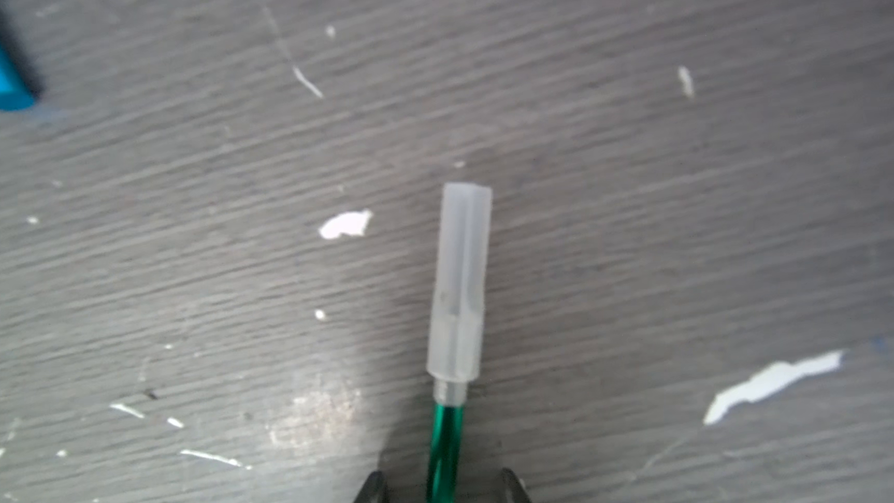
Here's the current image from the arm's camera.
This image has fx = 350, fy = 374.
Length of the translucent cap? Tell me briefly.
Around 0.049m, longest side.
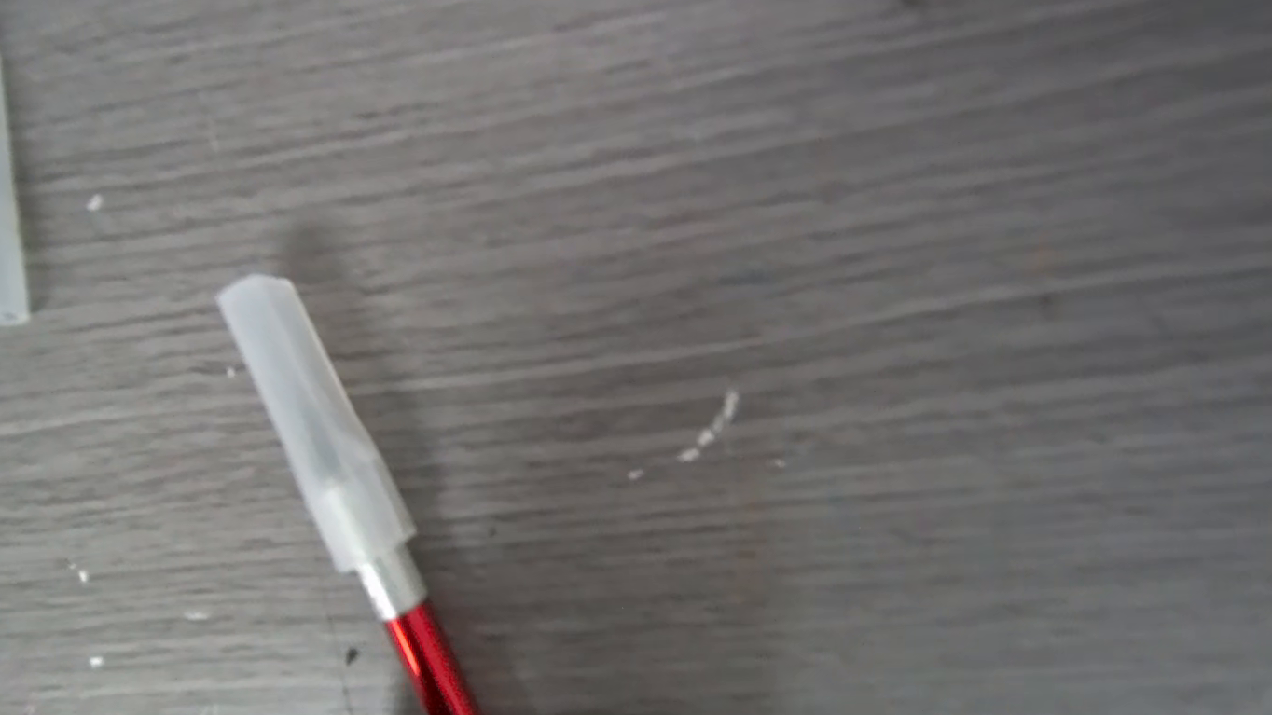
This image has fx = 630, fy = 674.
Length of the protective cap? Tell me briefly.
Around 0.044m, longest side.
